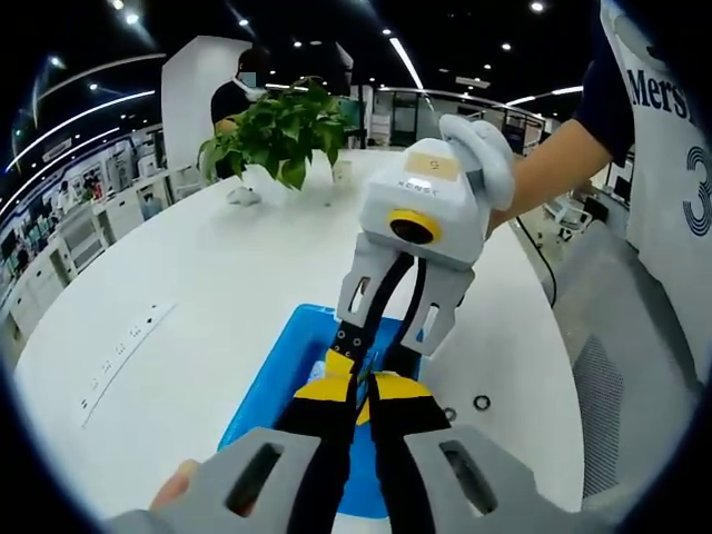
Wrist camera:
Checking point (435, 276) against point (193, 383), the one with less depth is point (435, 276).
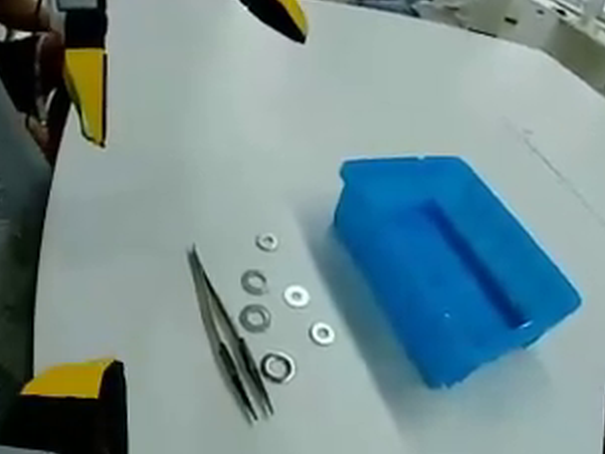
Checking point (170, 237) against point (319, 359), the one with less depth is point (319, 359).
